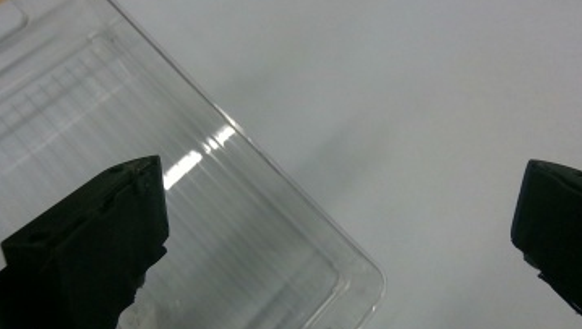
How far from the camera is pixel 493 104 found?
0.870ft

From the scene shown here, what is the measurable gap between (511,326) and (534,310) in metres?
0.02

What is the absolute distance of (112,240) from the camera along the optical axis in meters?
0.07

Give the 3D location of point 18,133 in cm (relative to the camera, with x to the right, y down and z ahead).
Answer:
(-17.9, -2.0, 23.8)

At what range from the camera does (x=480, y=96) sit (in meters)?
0.27

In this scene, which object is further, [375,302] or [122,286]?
[375,302]

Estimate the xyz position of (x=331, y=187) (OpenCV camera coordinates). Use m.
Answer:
(0.028, 0.015, 0.241)

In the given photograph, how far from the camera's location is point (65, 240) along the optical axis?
59 millimetres

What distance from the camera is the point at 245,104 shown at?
25.3cm

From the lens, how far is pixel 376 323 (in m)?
0.22

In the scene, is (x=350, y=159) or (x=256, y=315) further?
(x=350, y=159)

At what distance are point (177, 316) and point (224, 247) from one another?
48 mm

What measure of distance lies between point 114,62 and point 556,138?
1.102ft

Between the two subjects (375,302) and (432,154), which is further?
(432,154)

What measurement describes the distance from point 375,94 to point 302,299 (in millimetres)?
153

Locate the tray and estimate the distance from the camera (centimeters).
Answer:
[125, 125], 24.4 centimeters

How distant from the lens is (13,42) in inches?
10.02

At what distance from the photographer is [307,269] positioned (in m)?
0.23
